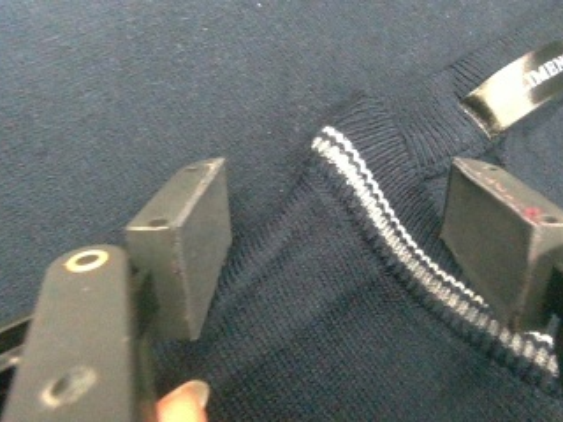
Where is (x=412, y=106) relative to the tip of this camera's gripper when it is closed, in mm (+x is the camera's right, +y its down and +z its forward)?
(24, -27, 6)

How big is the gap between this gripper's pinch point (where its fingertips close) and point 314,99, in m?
0.028

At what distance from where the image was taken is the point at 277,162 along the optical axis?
10.4cm

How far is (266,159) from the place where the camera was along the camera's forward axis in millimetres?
104

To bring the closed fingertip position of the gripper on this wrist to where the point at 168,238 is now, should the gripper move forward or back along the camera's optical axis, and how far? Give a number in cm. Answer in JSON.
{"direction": "back", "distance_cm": 3.5}

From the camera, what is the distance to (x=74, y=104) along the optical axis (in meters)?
0.108

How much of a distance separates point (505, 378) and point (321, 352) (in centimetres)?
4.7

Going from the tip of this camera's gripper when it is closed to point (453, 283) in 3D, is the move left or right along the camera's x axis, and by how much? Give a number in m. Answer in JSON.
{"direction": "right", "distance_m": 0.028}

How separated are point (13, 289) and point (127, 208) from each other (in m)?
0.030

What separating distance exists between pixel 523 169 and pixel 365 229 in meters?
0.058

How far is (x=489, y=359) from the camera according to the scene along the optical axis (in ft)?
0.298

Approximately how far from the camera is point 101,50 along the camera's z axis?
0.388ft

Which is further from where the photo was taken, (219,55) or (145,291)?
(219,55)

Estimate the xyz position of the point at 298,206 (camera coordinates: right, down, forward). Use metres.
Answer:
(0.005, -0.001, 0.100)

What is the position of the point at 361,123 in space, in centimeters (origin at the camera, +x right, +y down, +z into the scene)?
(2.3, -2.4, 10.6)

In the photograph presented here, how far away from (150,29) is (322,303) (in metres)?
0.095

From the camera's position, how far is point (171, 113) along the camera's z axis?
107mm

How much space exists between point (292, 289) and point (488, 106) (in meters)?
0.080

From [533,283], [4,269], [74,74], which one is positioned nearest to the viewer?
[533,283]

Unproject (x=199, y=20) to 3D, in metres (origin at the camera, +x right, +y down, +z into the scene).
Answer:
(-0.025, -0.060, 0.122)

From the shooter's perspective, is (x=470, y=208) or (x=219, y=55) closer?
(x=470, y=208)

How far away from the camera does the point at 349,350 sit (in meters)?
0.091

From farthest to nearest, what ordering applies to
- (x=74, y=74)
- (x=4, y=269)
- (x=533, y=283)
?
(x=74, y=74), (x=4, y=269), (x=533, y=283)

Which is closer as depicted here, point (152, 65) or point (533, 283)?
point (533, 283)

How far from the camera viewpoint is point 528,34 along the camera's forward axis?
0.441 feet

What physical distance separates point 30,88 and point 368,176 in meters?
0.102

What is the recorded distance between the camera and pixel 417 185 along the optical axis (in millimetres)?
102
